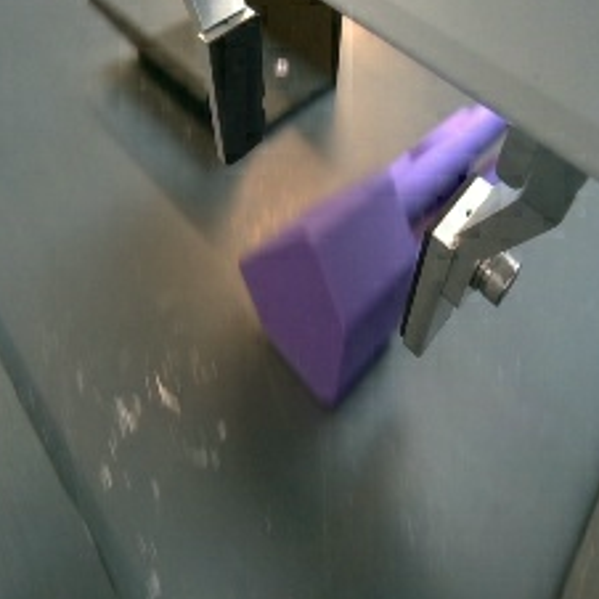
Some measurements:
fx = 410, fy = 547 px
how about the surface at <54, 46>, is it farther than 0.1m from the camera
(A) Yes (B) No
A
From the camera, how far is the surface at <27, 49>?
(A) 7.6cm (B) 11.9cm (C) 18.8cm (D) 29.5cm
D
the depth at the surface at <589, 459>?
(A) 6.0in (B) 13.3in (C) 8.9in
A
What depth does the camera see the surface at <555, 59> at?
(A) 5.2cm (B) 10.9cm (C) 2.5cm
A
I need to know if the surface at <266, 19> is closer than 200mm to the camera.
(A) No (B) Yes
A
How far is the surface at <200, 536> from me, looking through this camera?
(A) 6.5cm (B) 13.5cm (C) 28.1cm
B
